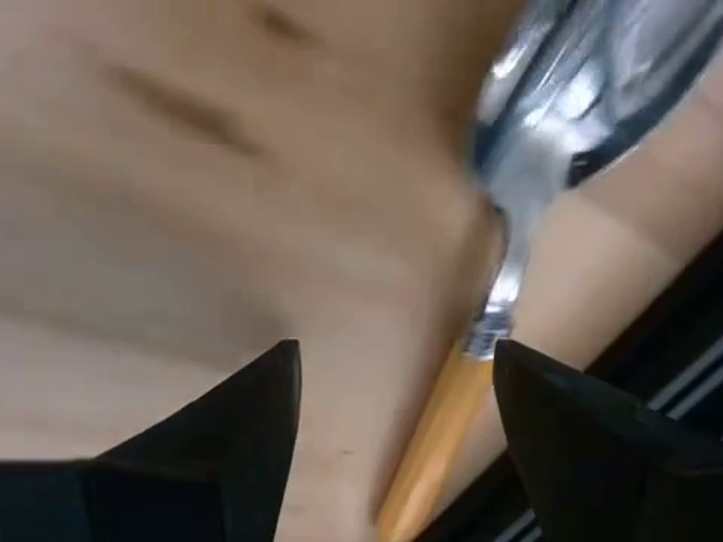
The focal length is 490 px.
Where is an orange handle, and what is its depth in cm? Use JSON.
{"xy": [463, 383], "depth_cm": 14.9}
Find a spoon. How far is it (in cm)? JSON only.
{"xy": [600, 62], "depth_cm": 9.3}
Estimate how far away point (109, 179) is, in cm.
9.2
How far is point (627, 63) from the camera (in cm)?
9.5
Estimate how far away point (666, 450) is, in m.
0.061
